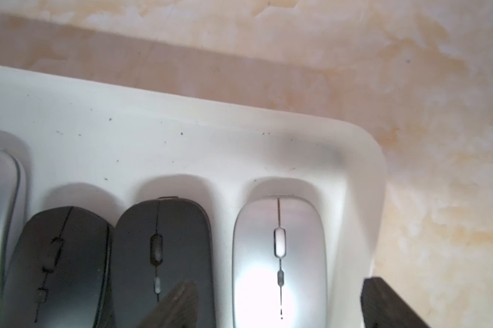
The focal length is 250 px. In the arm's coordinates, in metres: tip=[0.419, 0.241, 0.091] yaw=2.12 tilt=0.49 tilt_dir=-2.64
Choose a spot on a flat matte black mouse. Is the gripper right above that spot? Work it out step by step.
Flat matte black mouse: at (161, 247)
Going straight down, the gripper lands at: (273, 251)
Gap right in the image ~ -0.065 m
Gap up in the image ~ 0.003 m
Image right, in the arm's axes = (cos(yaw), sin(yaw)) = (cos(2.12), sin(2.12)) = (-0.522, 0.853)
Image up, in the arm's axes = (-sin(yaw), cos(yaw)) = (-0.853, -0.522)
Move = gap right * image right + gap up * image up = -0.065 * (-0.522, 0.853) + 0.003 * (-0.853, -0.522) = (0.031, -0.057) m
New position = tip + move = (0.419, 0.241) + (0.031, -0.057) = (0.450, 0.184) m
Distance to move = sqrt(0.031**2 + (-0.057)**2) = 0.065 m
Lined up (within 0.02 m)? 0.065 >= 0.02, so no
